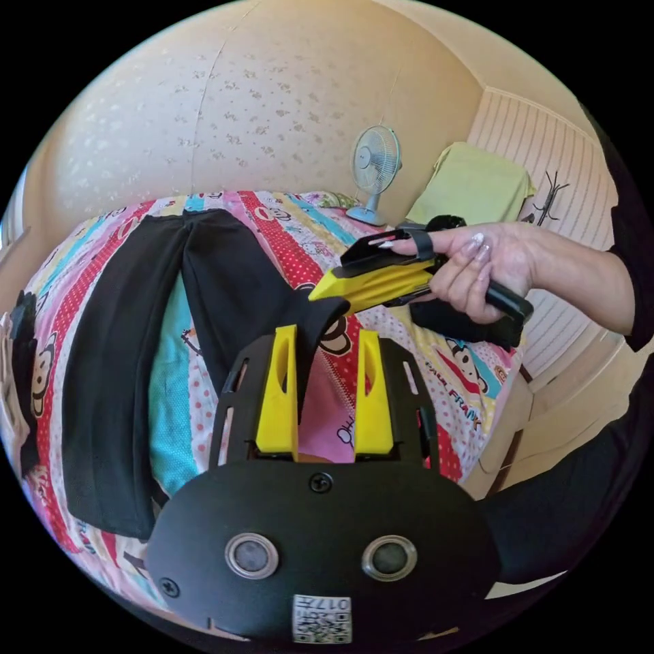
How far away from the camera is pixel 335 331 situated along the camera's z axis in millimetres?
354

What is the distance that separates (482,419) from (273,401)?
386 millimetres

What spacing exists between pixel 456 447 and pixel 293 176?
1.560 metres

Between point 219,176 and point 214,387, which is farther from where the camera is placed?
point 219,176

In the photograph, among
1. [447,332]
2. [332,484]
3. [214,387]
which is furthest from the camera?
[447,332]

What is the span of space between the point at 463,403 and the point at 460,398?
12 mm

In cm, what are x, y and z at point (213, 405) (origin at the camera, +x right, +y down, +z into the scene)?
(-15.0, 9.1, 21.2)

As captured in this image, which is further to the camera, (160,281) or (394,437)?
(160,281)

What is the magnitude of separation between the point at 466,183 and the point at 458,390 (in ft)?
6.396

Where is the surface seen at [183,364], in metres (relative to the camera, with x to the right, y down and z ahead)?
(-0.217, 0.044, 0.235)

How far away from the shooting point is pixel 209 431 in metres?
0.188

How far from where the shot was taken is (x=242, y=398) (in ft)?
0.248

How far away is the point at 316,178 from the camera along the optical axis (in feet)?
3.662

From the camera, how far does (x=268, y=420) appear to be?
0.069 meters

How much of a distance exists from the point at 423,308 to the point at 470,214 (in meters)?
1.581

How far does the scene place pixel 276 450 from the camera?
0.060 m

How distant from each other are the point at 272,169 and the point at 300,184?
236 mm

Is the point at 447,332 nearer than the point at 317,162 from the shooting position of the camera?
Yes

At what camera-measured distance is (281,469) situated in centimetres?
4.9

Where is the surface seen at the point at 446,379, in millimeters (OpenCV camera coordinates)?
(228, 88, 332)

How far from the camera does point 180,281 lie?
33.7 cm

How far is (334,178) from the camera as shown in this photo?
1162 mm

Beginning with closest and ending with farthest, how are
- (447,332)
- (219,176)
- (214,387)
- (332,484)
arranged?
(332,484) < (214,387) < (447,332) < (219,176)
